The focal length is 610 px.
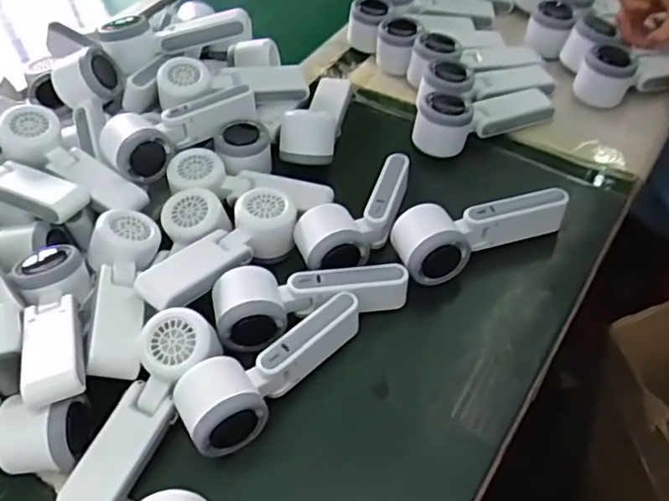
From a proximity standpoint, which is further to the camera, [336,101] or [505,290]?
[336,101]

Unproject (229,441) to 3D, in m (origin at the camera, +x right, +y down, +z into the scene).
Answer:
(-0.078, 0.142, 0.457)

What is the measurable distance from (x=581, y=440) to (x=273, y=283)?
0.44 metres

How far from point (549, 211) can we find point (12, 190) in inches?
19.91

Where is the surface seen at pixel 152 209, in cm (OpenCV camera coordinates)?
(-18.5, -4.1, 62.3)

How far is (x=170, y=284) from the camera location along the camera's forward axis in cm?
51.4

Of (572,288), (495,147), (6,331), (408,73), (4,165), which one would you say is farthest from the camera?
(408,73)

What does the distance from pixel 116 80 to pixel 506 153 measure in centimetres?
44.0

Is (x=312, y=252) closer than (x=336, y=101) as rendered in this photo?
Yes

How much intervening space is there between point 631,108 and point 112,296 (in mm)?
580

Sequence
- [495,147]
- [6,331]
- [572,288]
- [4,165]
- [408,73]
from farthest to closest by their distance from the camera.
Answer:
[408,73] > [495,147] > [4,165] > [572,288] > [6,331]

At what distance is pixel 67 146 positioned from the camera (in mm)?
648

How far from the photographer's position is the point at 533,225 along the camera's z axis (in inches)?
23.03

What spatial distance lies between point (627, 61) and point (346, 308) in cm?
43.9

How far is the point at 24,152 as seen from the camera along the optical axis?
24.08 inches

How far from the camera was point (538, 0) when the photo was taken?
0.79 meters

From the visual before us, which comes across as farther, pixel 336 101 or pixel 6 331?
pixel 336 101

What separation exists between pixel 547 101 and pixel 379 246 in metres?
0.28

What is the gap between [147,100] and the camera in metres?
0.68

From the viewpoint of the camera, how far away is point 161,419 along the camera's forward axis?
46.9 cm

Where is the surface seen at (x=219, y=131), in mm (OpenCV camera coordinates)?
(-121, -125, 646)

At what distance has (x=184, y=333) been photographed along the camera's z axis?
0.48 m

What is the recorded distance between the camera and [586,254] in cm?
56.5
